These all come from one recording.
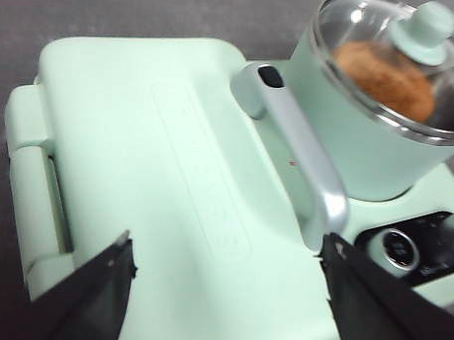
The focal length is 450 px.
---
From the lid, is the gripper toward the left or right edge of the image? left
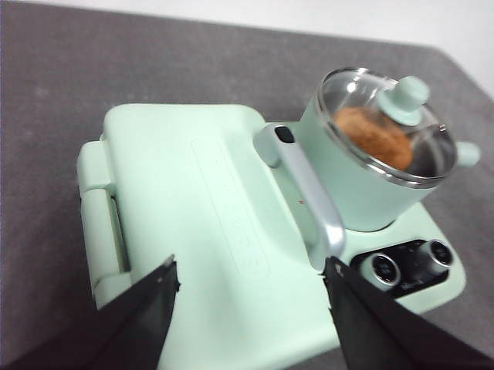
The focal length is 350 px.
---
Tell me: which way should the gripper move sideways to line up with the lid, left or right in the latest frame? right
